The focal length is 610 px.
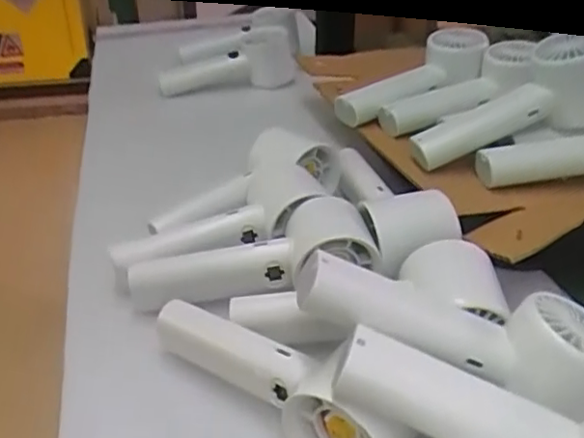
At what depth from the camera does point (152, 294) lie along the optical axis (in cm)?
40.9

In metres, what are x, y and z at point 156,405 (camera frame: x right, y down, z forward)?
(-0.101, 0.139, 0.459)

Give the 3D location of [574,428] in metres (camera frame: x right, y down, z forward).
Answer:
(0.124, 0.092, 0.268)

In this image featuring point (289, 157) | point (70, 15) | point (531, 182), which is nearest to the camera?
point (531, 182)

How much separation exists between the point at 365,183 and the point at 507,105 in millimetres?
136

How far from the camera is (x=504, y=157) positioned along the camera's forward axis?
46.6 cm

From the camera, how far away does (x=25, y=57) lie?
1.78 m

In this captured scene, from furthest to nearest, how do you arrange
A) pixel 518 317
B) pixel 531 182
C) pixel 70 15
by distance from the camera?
pixel 70 15, pixel 531 182, pixel 518 317

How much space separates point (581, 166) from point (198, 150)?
0.42 metres

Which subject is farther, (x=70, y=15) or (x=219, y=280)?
(x=70, y=15)

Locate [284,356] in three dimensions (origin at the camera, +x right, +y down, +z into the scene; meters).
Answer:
(-0.004, 0.071, 0.317)

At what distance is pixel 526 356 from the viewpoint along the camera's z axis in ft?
0.99

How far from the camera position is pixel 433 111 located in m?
0.58

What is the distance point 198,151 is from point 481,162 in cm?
36.4

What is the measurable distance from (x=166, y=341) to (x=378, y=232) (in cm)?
15.9

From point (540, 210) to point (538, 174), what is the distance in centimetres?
6.4

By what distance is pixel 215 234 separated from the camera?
0.44m

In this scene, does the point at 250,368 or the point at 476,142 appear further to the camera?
the point at 476,142

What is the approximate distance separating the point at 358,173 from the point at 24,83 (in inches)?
64.34

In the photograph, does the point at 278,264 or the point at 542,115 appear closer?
the point at 278,264

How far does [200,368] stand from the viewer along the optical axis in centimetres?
35.8

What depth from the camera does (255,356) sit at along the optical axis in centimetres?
32.8

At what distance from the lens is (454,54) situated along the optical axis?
0.59m
